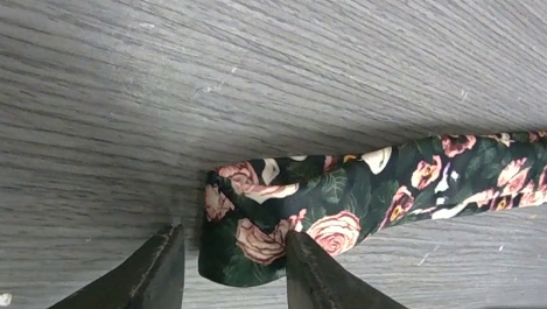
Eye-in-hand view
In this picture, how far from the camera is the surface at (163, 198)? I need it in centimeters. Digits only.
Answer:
14.3
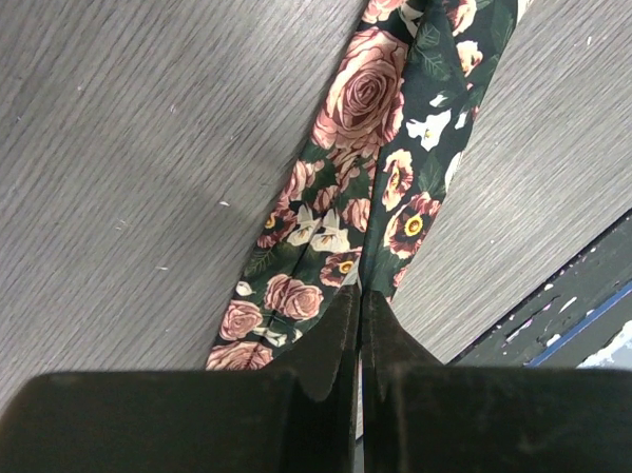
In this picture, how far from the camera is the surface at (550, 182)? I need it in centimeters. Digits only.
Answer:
19.5
